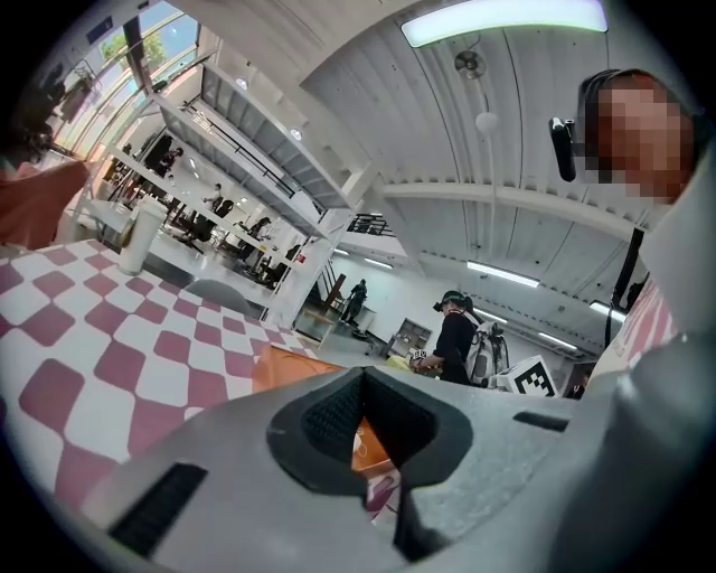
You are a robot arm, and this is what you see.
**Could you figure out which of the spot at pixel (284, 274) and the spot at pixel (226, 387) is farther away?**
The spot at pixel (284, 274).

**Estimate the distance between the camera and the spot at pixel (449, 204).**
7.2 feet.

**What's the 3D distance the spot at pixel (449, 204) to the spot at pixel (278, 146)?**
7.5 feet.

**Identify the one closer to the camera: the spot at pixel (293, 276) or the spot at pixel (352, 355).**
The spot at pixel (293, 276).

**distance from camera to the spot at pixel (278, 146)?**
3.9 feet.

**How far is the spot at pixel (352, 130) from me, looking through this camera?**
5.9 feet.

